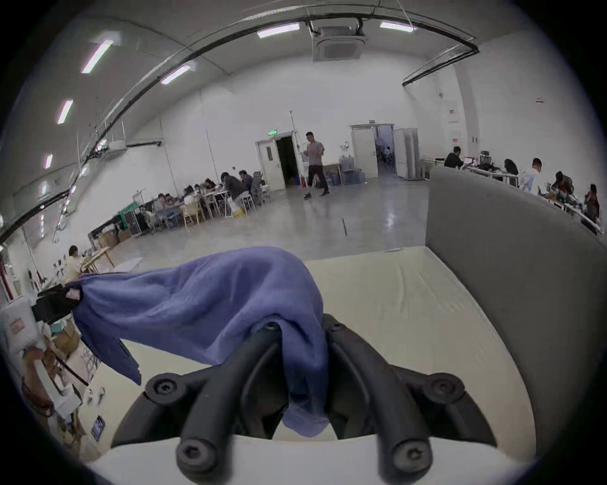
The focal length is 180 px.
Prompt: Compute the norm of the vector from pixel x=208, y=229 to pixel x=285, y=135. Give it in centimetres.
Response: 439.6

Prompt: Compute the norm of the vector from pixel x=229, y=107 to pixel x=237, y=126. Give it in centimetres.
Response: 90.1

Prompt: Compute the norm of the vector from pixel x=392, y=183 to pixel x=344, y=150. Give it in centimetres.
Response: 220.2

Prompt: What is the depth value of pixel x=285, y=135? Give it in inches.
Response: 231.7

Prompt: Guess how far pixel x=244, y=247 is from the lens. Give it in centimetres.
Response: 274.6

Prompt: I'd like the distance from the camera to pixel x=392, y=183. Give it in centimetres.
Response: 528.8

